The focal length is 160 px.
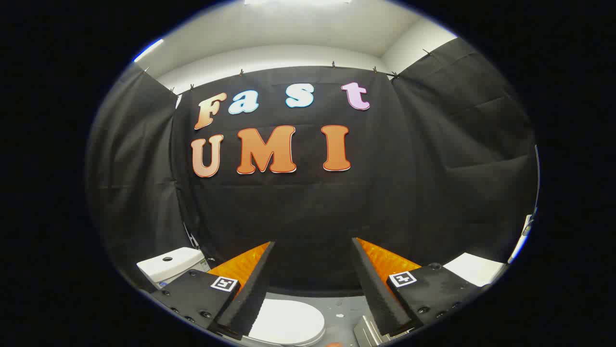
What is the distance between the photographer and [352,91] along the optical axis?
1021 mm

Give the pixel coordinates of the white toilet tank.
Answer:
[170,263]

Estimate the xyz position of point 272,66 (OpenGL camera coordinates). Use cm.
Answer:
(-37.7, 120.1, -105.6)

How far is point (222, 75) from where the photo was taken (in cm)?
106.4

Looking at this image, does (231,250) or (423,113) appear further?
(231,250)

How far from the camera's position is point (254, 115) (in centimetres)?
99.6

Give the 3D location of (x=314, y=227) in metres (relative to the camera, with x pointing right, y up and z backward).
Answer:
(0.010, -0.339, -0.944)

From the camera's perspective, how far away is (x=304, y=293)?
973 millimetres

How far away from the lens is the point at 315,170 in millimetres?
964

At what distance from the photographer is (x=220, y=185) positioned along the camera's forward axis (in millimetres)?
983

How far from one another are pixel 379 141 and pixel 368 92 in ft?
1.651

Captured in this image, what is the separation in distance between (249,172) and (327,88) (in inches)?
35.85

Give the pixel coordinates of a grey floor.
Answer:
(344, 309)

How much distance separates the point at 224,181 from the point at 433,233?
157.6 centimetres

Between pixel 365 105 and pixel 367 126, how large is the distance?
8.56 inches

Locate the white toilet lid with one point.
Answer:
(288, 322)

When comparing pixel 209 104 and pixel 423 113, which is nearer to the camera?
pixel 423 113

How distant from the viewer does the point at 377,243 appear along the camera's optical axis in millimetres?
911

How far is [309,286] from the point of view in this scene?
96.1 cm
